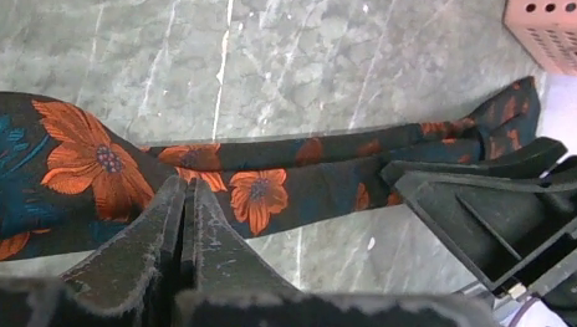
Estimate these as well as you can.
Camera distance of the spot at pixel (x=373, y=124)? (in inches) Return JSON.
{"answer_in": 14.1}

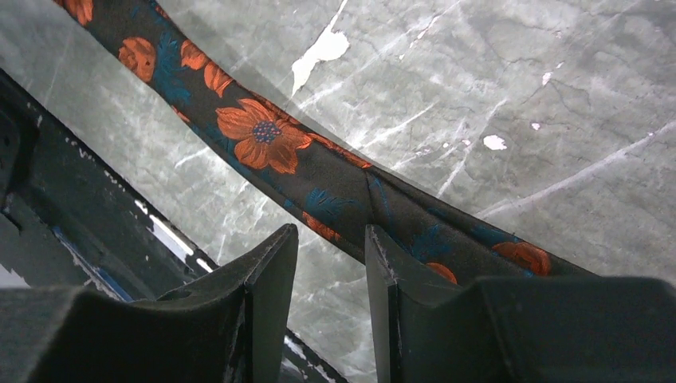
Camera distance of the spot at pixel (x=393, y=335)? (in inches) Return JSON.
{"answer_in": 2.7}

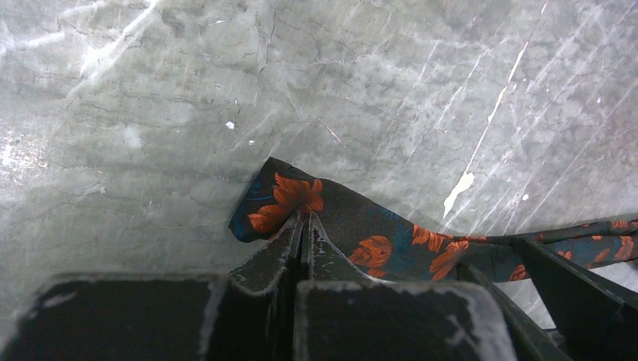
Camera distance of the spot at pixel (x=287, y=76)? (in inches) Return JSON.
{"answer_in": 5.1}

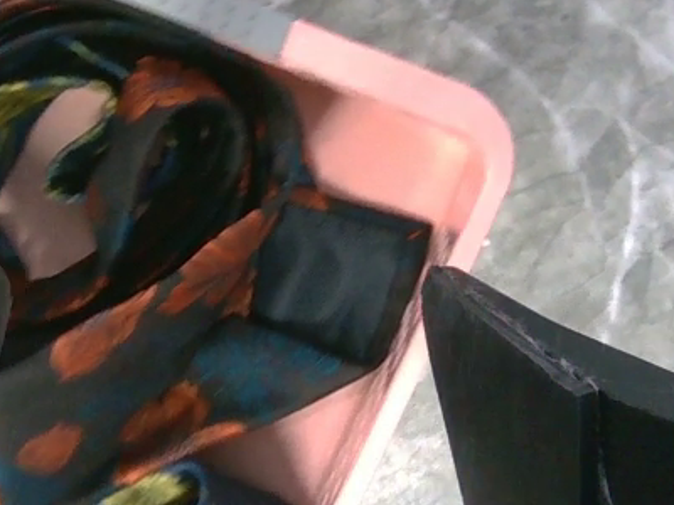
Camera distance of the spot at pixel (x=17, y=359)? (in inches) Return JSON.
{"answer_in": 8.3}

